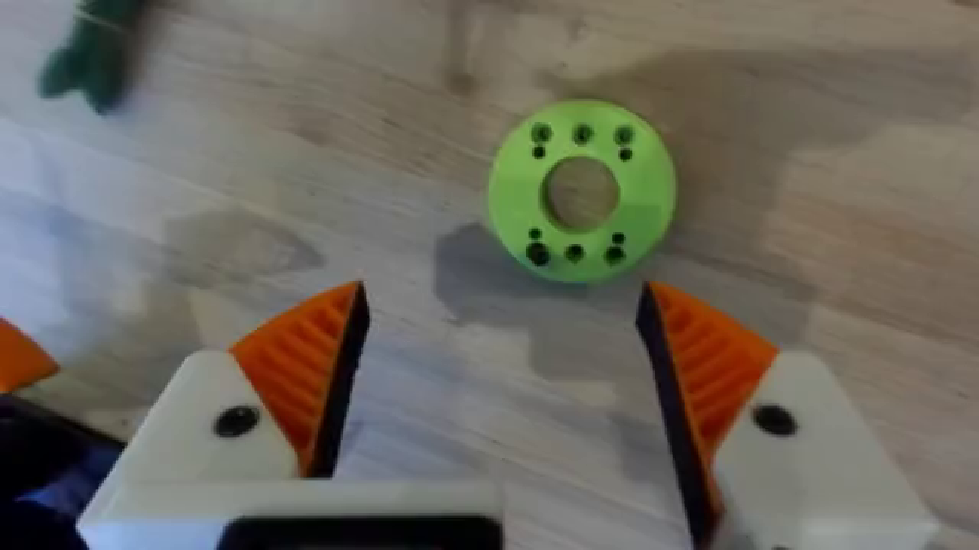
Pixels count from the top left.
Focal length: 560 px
Operator: I'd like to know the width of the lime-green disc at pixel (x=592, y=130). [mm] Just the number.
Robot: 88
Operator: From where this photo was taken, how far away is the lime-green disc at pixel (x=592, y=130)? [mm] Just the number.
Robot: 257
